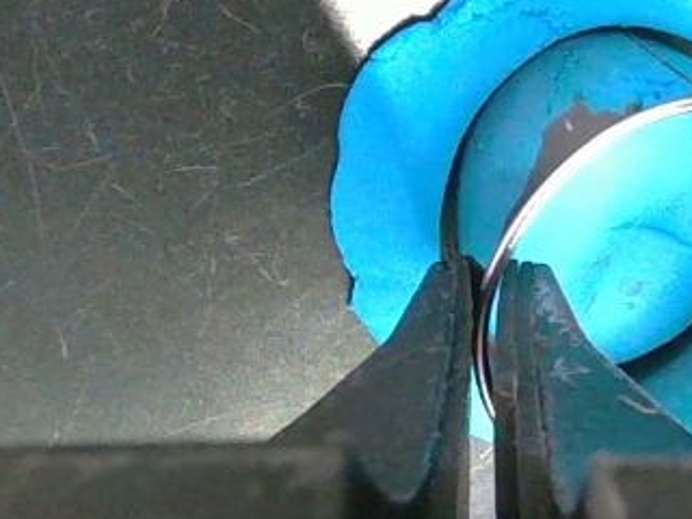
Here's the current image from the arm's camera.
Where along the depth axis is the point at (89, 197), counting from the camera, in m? 0.141m
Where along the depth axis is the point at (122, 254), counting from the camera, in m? 0.146m
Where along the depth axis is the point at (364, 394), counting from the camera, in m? 0.092m
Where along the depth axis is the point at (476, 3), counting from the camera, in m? 0.133m
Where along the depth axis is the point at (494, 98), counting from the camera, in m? 0.144m
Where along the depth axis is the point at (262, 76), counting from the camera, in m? 0.136m
